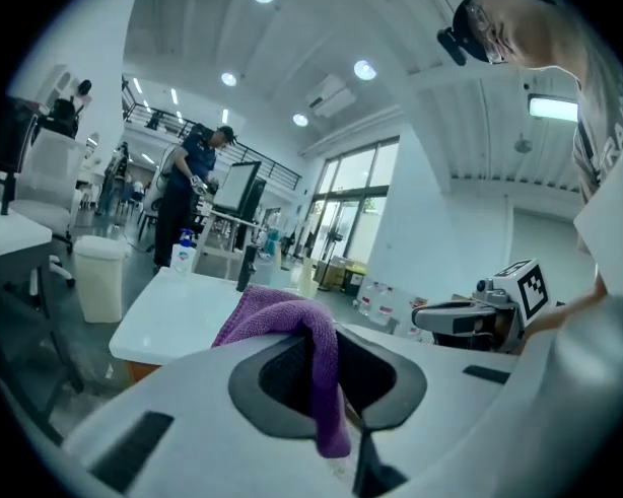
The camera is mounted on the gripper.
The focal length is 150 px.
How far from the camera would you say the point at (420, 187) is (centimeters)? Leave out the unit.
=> 249.2
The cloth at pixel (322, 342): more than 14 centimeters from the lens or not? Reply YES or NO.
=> NO.
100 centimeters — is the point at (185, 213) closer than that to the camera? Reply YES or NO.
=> NO.
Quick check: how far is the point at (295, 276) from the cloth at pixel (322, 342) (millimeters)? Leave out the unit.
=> 3357
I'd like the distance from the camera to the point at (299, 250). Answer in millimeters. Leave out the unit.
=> 5524
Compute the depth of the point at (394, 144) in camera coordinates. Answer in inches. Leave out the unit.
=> 141.0
